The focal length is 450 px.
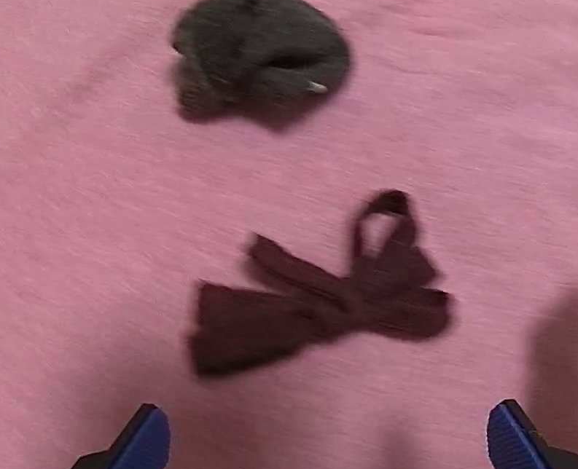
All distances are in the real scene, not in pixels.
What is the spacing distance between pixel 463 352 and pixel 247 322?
89 millimetres

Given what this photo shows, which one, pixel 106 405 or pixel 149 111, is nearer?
pixel 106 405

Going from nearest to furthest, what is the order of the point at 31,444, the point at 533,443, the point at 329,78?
the point at 533,443
the point at 31,444
the point at 329,78

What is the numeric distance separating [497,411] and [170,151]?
0.151m

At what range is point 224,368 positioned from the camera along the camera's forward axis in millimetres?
157

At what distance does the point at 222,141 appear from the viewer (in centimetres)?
18.3

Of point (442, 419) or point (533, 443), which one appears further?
point (442, 419)

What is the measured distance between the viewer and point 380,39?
0.210 m

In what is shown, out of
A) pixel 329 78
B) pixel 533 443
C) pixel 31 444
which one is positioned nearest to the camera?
pixel 533 443

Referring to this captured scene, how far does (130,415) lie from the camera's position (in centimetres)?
14.8

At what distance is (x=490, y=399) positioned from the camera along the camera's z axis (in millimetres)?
165

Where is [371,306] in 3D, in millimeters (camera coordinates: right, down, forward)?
(31, 27, 167)

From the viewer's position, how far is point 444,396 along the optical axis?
163mm

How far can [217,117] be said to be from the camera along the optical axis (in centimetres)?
18.5

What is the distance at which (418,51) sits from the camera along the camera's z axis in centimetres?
21.1

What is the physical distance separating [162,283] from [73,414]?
61mm

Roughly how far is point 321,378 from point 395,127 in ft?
0.373

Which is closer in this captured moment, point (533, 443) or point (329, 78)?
point (533, 443)

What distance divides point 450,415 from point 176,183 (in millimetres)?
144

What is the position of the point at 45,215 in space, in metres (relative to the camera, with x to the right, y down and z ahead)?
(-0.100, -0.010, 0.165)

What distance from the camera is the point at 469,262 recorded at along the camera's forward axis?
0.181 m

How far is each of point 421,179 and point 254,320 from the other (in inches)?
3.72

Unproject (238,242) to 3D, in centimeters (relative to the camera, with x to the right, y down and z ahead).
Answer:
(-1.9, 0.3, 17.2)
